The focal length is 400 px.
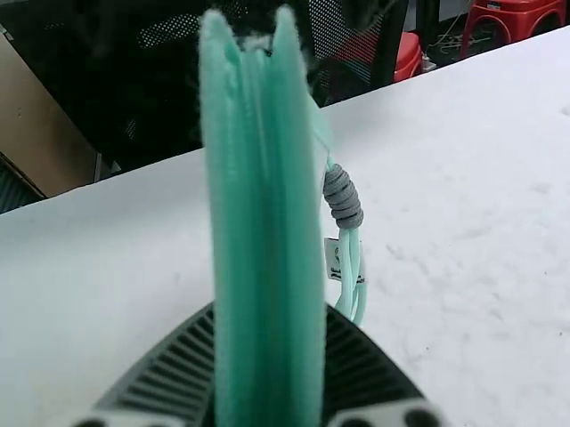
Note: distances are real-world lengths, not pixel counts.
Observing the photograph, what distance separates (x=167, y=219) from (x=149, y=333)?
5.00 inches

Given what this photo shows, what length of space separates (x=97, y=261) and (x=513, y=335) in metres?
0.34

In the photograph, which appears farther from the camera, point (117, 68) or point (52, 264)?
point (117, 68)

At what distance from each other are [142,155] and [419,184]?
0.54 m

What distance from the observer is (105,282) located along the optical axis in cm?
35.1

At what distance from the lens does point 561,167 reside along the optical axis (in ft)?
1.09

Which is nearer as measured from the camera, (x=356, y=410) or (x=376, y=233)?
(x=356, y=410)

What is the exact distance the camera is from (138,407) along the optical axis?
0.08 m

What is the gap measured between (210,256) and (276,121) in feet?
0.89

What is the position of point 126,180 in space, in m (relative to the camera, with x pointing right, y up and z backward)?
(-0.182, 0.038, -0.465)

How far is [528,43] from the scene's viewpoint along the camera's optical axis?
1.645 feet

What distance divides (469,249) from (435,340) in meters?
0.08

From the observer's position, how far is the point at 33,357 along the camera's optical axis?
309mm

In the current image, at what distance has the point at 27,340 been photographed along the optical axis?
1.057 feet

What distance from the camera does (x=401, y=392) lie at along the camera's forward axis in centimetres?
8.2

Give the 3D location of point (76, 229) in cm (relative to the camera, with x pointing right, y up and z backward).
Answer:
(-21.5, -1.7, -41.8)

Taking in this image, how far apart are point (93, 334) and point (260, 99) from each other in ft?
0.96

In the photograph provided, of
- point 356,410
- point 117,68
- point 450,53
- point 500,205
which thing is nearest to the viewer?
point 356,410

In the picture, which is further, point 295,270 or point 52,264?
point 52,264

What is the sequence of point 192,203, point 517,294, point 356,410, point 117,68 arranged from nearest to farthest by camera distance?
point 356,410 < point 517,294 < point 192,203 < point 117,68

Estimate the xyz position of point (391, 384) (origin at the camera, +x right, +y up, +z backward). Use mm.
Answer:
(22, -36, -84)

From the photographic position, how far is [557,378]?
220mm

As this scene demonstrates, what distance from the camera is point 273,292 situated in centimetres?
8.9
